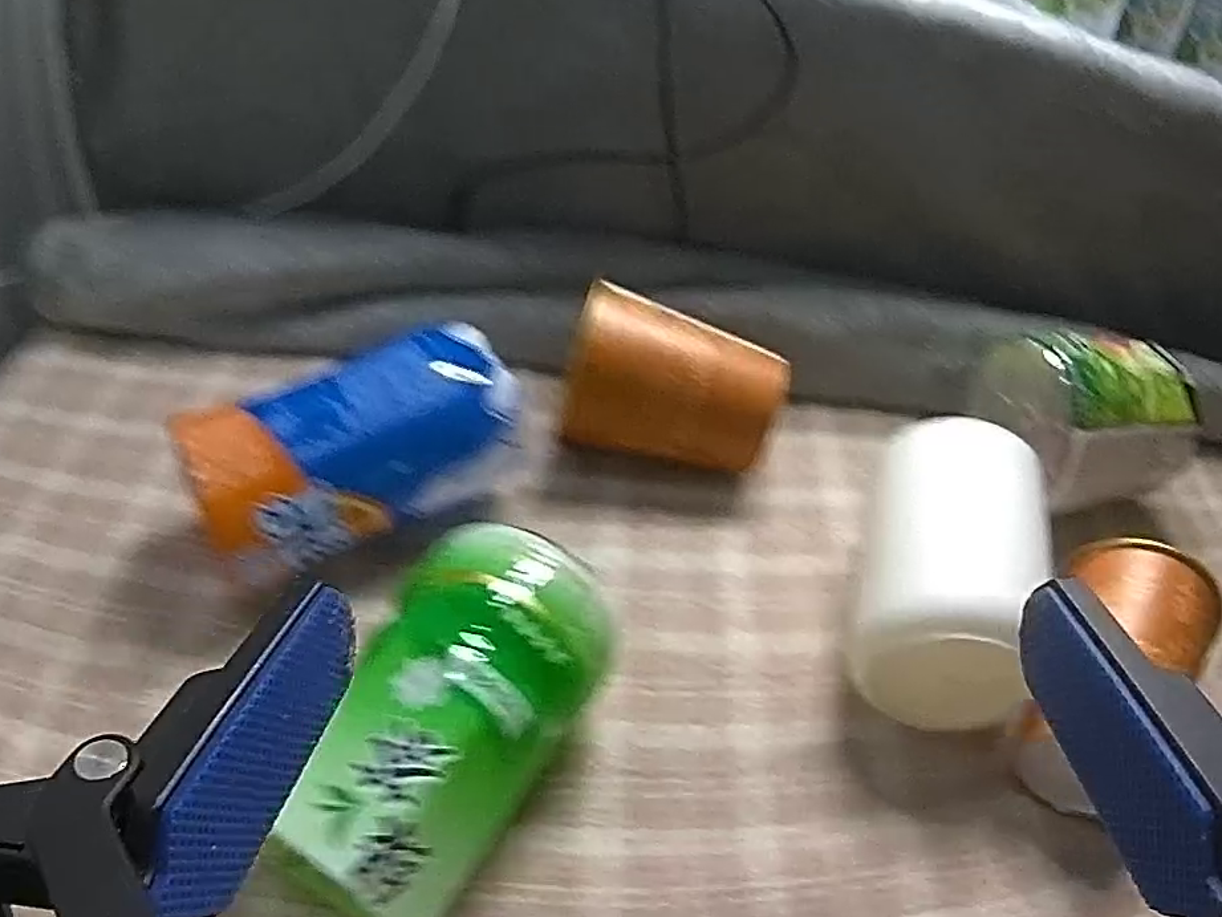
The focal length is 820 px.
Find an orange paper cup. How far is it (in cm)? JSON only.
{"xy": [672, 386], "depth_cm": 31.4}
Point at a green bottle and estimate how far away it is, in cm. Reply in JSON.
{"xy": [465, 698], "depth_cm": 18.1}
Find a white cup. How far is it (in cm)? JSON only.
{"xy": [958, 524], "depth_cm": 25.2}
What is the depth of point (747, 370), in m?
0.324
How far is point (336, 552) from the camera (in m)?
0.272
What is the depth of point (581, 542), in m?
0.305
